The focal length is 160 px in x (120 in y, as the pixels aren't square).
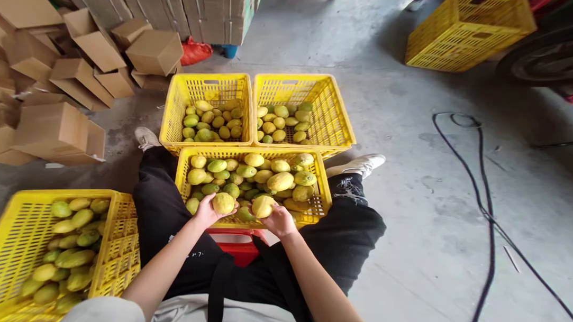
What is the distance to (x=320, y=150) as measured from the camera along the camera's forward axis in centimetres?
67.8

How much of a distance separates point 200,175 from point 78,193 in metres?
0.451

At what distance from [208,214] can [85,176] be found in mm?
848

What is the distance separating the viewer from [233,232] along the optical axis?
0.578 meters

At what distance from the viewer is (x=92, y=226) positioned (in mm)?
389

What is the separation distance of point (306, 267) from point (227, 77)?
2.991 feet

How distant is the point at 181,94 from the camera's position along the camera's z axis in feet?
2.339

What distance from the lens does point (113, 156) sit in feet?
2.008

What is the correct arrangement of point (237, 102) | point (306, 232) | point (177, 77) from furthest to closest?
point (237, 102) → point (177, 77) → point (306, 232)

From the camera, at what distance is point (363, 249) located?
0.456 meters

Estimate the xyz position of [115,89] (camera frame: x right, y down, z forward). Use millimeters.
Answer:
(-951, -564, 697)

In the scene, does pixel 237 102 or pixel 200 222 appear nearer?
pixel 200 222

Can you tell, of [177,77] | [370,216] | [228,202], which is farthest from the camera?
[177,77]

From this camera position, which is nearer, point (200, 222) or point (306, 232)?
point (200, 222)

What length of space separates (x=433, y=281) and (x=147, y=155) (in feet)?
4.446

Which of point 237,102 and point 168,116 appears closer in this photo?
point 168,116

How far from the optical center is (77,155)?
46.7 centimetres

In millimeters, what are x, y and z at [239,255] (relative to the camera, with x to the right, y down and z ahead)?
(-108, 311, 376)

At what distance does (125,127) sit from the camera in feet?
2.268

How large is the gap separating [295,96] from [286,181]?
25.18 inches

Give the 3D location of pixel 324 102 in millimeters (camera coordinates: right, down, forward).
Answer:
(145, -346, 892)

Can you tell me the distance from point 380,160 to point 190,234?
2.912ft

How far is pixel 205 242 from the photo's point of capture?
0.347m
